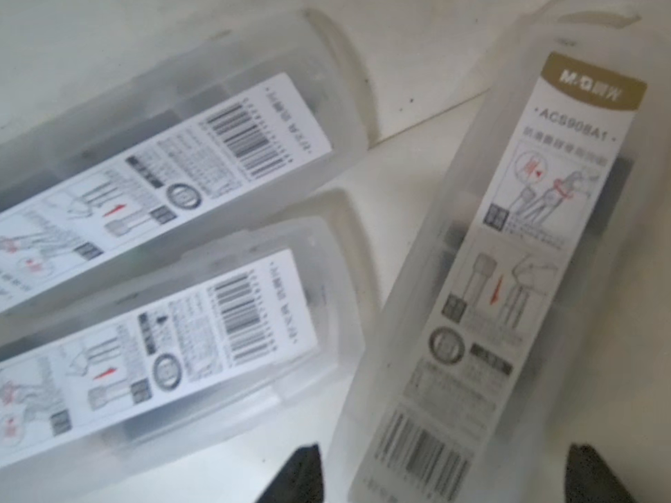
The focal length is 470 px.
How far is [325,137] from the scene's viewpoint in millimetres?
138

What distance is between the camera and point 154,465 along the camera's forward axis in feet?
0.482

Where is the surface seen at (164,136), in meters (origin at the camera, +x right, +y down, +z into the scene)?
(-0.046, -0.030, 0.139)

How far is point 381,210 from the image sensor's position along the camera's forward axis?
0.448 ft

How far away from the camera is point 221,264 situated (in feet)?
0.473

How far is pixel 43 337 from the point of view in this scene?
0.155 m

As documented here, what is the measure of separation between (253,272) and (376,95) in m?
0.060

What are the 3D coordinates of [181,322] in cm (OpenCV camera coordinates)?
(-4.1, 1.8, 14.3)

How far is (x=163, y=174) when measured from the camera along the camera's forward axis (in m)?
0.141

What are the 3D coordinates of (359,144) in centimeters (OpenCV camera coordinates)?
(0.8, -3.0, 13.7)

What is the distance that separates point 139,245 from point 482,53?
4.41 inches

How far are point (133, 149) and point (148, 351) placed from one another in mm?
53

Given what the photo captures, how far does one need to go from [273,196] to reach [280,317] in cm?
3.3

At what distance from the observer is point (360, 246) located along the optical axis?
138mm

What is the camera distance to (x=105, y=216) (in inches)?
5.75

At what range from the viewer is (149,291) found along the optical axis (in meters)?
0.149

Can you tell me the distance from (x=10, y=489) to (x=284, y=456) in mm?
76
